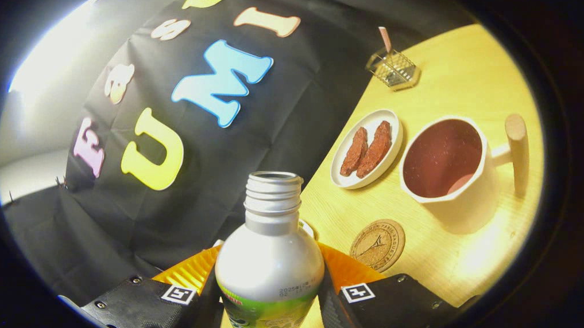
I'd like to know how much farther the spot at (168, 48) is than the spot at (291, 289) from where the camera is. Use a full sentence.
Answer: The camera's distance to the spot at (168, 48) is greater than its distance to the spot at (291, 289) by 0.463 metres.
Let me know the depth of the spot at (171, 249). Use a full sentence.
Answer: The range from the camera to the spot at (171, 249) is 0.602 metres.
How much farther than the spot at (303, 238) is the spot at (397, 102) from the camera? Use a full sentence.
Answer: Depth-wise, the spot at (397, 102) exceeds the spot at (303, 238) by 0.311 metres.
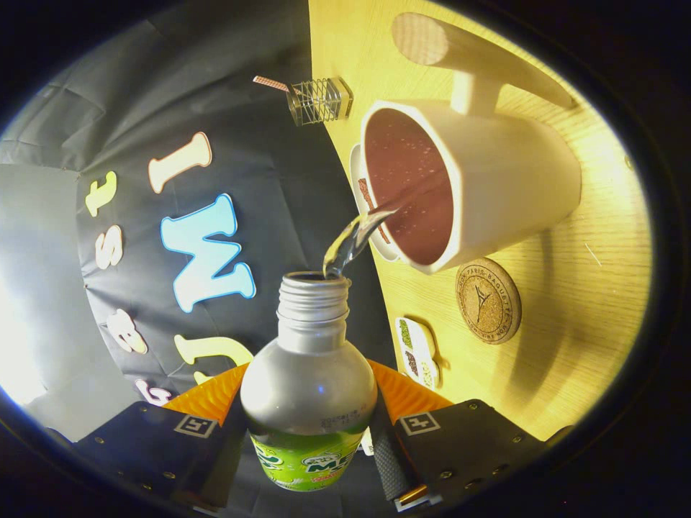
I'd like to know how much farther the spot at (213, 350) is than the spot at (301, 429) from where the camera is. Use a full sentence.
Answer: The camera's distance to the spot at (213, 350) is greater than its distance to the spot at (301, 429) by 0.537 metres.
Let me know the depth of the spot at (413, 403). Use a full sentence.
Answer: The range from the camera to the spot at (413, 403) is 0.085 metres.
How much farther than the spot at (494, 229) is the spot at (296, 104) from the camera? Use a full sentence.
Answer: Depth-wise, the spot at (296, 104) exceeds the spot at (494, 229) by 0.302 metres.
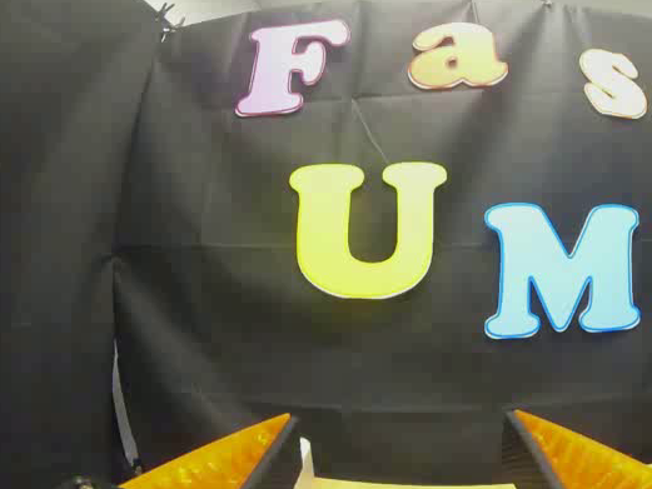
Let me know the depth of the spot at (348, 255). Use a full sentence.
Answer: The range from the camera to the spot at (348, 255) is 0.783 metres.
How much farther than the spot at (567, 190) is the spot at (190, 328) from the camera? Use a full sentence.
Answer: Depth-wise, the spot at (190, 328) exceeds the spot at (567, 190) by 0.117 metres.
